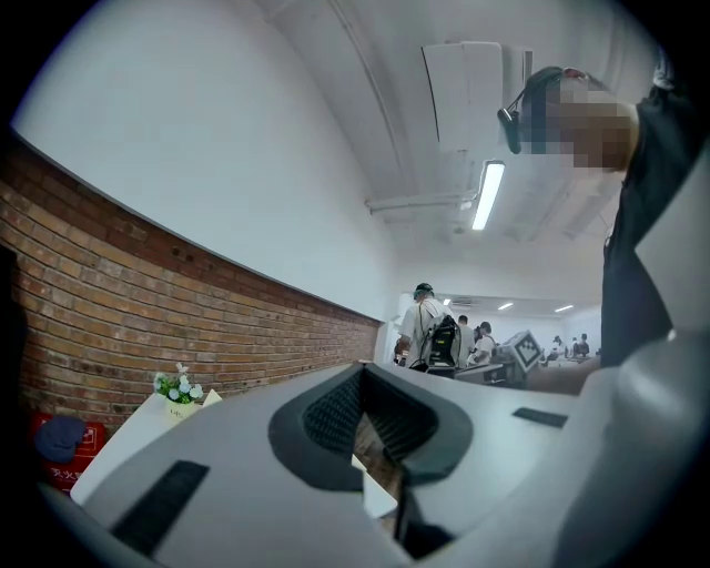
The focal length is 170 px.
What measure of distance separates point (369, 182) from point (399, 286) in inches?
83.76

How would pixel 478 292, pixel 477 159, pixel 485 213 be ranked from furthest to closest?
pixel 478 292 > pixel 485 213 > pixel 477 159

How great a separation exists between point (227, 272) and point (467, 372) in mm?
1095

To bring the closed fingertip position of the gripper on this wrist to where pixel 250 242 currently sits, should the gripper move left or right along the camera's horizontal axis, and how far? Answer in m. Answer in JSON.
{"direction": "left", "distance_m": 0.565}

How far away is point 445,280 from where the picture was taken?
10.381 ft

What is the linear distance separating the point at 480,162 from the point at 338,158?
1.413 meters

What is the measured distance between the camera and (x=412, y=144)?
1.559 meters

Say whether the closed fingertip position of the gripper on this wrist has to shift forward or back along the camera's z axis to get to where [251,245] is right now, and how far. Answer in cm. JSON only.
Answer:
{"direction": "forward", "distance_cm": 67.3}

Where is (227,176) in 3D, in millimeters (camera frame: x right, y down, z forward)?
(-617, -512, 602)

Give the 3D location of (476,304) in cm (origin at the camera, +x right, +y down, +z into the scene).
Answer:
(305.1, 53.2, 374.1)

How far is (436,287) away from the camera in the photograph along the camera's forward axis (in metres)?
3.194

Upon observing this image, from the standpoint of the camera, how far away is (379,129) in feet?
4.568

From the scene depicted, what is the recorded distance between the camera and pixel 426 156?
1.679 metres

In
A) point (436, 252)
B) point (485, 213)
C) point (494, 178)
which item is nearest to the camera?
point (494, 178)

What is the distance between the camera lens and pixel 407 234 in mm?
3213

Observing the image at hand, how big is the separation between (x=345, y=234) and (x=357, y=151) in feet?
3.615

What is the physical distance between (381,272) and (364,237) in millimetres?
838

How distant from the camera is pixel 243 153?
2.100 ft

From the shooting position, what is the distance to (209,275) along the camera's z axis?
2.287 ft

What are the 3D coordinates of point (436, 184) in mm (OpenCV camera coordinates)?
(1131, -1415, 2053)

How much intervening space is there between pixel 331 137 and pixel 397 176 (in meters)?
1.071

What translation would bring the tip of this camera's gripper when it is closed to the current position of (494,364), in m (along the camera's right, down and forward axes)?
(0.274, 0.113, 0.158)

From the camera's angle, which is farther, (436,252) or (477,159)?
(436,252)

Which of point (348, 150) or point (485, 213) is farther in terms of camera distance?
point (485, 213)

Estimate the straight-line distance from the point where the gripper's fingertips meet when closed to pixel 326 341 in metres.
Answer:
1.718

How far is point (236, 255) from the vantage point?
714 millimetres

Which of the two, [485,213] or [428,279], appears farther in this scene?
[428,279]
